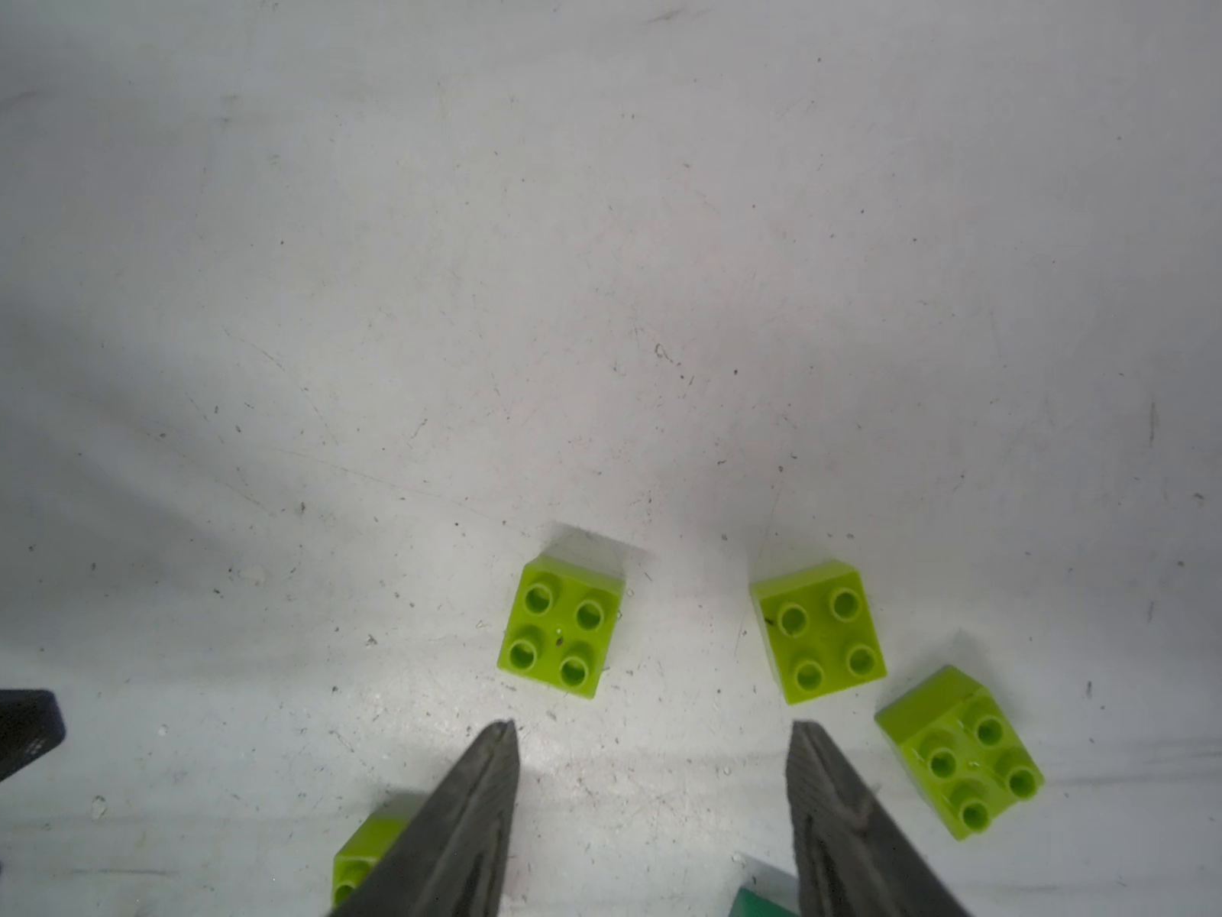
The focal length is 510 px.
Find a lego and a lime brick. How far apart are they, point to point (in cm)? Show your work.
Lego: pixel (964, 756), depth ~ 15.0 cm
Lime brick: pixel (567, 600), depth ~ 15.5 cm
Offset in the image plane ~ 12.4 cm
Depth offset = 15.5 - 15.0 = 0.5 cm
Total distance = sqrt(offset in the image plane**2 + depth offset**2) = sqrt(12.4**2 + 0.5**2) = 12.4 cm
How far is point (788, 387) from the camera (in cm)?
17.5
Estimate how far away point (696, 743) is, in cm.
17.0
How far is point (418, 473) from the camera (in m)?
0.176
